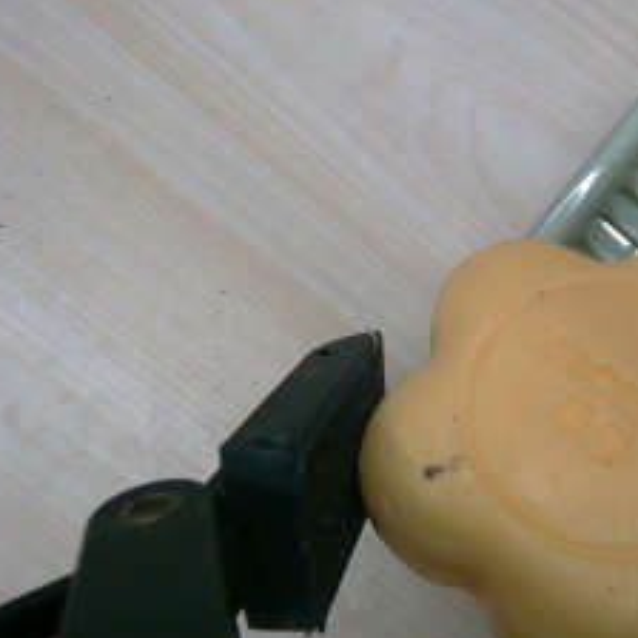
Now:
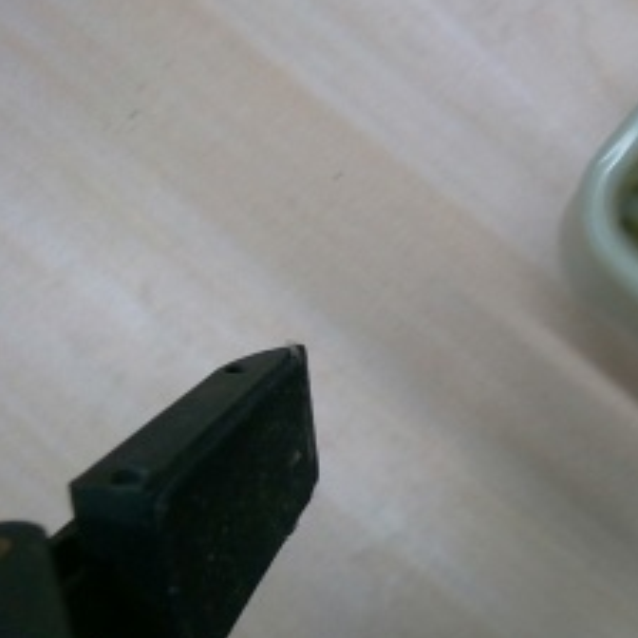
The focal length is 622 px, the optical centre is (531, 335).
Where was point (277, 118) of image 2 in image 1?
[159, 230]
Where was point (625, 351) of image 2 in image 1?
hidden
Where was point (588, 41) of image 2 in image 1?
[479, 155]
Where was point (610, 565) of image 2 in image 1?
out of view
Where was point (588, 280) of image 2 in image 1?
hidden
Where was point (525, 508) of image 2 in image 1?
[419, 625]
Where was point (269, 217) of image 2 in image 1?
[150, 334]
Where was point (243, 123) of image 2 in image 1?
[122, 236]
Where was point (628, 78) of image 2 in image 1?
[518, 192]
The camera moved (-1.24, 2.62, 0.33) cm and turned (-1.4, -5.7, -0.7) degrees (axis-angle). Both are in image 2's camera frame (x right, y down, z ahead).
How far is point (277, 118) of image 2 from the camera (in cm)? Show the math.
Match in image 1: (159, 230)
Lens distortion: small
Corrected for the turn = (159, 230) rotated by (1.4, 5.7, 0.7) degrees = (238, 216)
Shift in y = 216 - 118 = 98 px
Pixels from centre = 216 - 335 = -119 px
Depth = (focal length * move down - pixels from centre * move ahead) / shift = (622 * 2.62 - (-119) * 0.33) / 98 = (1629.64 - (-39.27)) / 98 = 1668.91 / 98 = 17.0 cm
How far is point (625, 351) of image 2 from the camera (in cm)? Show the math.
Match in image 1: hidden, so can't triangulate
Estimated depth ~ 16.3 cm
